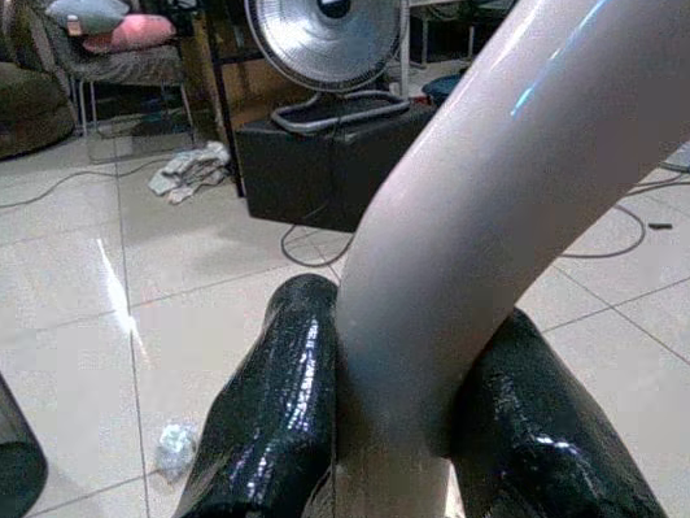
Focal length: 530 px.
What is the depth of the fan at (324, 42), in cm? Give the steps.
Physical size ≈ 38.0 cm
Endpoints: (258, 44), (399, 40)
Apparent size = √((399 - 258)² + (44 - 40)²) = 141 px
Distance from the camera = focal length × physical size / apparent size = 530 × 38.0 / 141 = 142.8 cm
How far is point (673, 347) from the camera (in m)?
1.050
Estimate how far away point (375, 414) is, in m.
0.072
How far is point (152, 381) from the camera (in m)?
1.089
